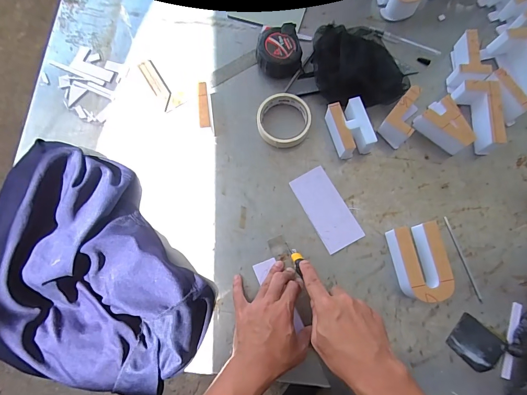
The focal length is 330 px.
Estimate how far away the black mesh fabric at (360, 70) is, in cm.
55.6
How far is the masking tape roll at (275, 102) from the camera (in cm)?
55.0
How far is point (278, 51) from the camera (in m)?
0.55
